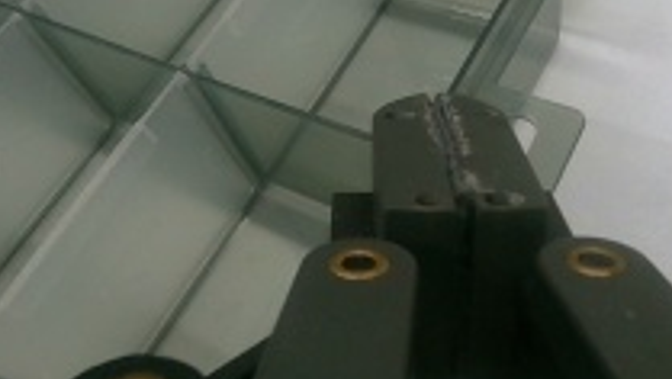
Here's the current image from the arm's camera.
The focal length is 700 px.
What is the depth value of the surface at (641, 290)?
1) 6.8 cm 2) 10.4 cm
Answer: 1
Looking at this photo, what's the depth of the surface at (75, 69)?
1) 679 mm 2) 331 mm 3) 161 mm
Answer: 3
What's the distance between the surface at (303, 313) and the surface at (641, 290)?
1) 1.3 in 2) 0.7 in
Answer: 1
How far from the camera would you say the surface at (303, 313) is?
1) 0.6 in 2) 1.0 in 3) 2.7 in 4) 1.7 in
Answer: 3
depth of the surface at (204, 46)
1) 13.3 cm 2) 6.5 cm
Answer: 1
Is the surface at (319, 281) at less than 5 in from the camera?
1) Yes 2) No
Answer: 1
